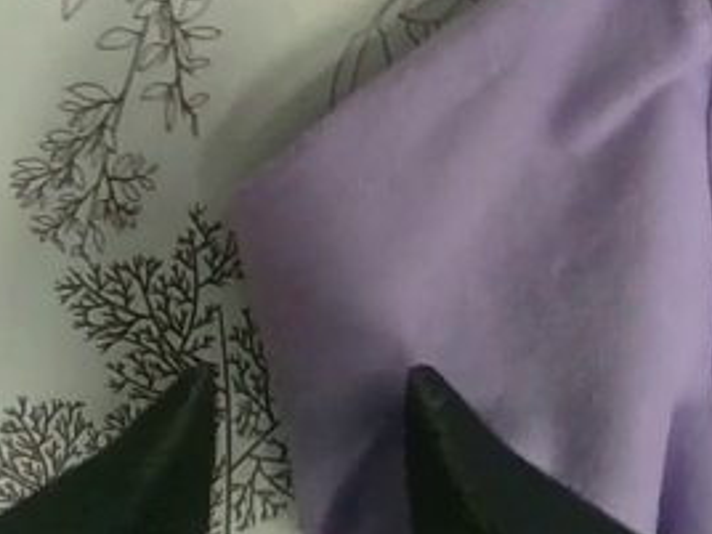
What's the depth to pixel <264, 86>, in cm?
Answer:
approximately 14.2 cm
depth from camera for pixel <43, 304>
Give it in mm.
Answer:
approximately 143 mm
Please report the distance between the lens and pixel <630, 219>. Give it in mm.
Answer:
approximately 146 mm
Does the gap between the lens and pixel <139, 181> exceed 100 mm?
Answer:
yes
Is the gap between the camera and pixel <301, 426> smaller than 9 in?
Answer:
yes
